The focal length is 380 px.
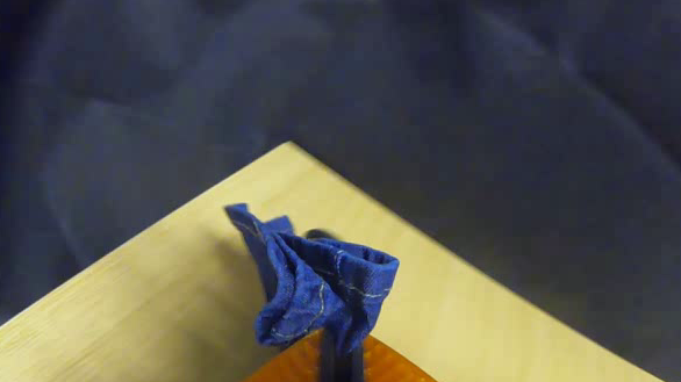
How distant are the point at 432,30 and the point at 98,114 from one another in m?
0.48

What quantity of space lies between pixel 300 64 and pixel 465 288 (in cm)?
40.0

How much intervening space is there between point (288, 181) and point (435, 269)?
0.24m

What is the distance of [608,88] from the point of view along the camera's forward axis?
11.31 inches

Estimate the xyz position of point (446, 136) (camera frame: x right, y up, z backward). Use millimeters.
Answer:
(123, 71, -412)

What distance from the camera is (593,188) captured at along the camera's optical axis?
13.70 inches

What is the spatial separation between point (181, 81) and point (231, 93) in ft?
0.25

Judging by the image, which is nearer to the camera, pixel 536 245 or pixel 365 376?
pixel 365 376

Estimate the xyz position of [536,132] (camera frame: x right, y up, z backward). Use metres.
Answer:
(0.209, 0.069, -0.354)

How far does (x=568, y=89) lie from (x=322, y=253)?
0.32 m

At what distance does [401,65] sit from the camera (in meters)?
0.39

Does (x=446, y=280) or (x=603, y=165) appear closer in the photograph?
(x=603, y=165)

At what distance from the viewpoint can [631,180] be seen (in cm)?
31.7

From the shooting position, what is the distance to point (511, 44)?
319 mm

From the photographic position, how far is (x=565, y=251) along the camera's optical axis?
40.6cm

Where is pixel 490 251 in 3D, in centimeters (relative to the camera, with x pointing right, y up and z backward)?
(19.9, -9.2, -45.9)

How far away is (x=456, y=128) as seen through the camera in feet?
1.31

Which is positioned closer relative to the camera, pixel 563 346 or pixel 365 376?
pixel 365 376

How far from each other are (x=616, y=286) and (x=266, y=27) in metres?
0.61

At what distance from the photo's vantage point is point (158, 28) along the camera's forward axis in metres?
0.41

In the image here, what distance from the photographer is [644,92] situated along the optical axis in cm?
26.5

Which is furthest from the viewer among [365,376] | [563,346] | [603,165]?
[563,346]

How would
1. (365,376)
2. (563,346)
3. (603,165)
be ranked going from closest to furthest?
(365,376) → (603,165) → (563,346)
